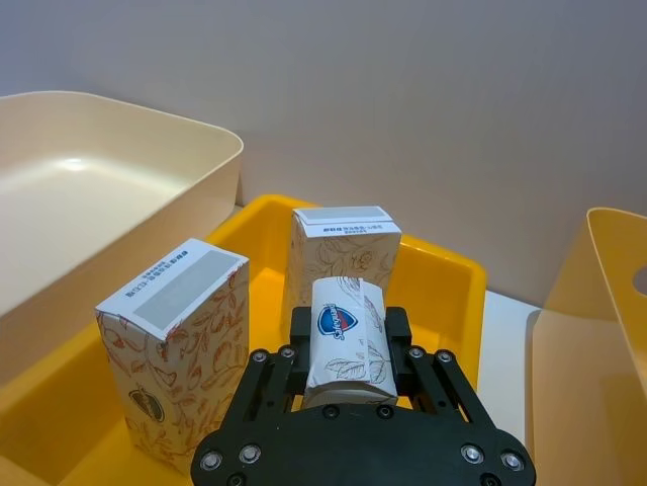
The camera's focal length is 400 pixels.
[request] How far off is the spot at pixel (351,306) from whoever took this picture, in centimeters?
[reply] 16.4 cm
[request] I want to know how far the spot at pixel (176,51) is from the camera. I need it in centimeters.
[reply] 38.4 cm
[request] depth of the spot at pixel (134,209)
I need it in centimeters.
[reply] 39.9 cm
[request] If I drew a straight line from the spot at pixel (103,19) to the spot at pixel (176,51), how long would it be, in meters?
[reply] 0.087 m
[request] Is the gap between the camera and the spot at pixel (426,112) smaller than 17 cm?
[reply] nope
